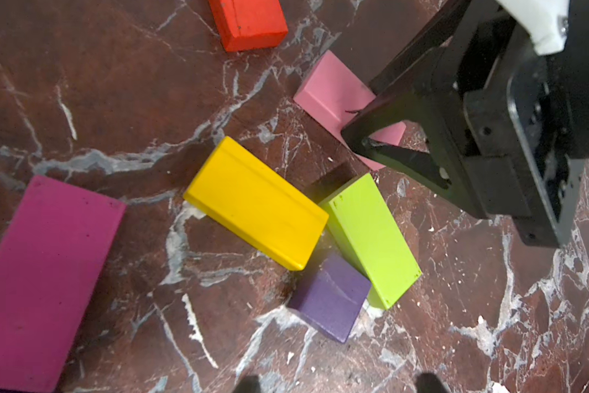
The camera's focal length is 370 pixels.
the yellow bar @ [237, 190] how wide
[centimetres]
3.1 cm
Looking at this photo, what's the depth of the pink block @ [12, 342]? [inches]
4.5 in
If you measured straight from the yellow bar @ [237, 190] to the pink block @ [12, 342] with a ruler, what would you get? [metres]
0.084 m
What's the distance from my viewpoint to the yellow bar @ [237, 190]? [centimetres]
15.8 cm
